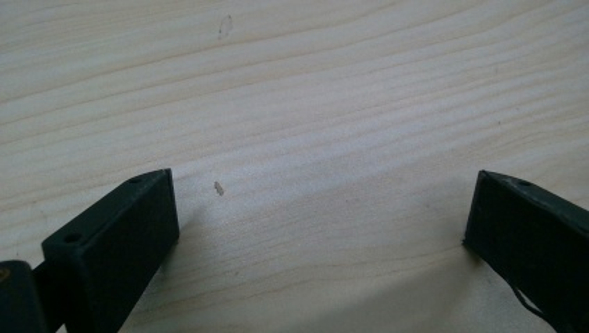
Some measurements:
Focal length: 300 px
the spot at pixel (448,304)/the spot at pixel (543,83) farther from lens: the spot at pixel (543,83)
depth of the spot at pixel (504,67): 5 inches
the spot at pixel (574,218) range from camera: 2 inches
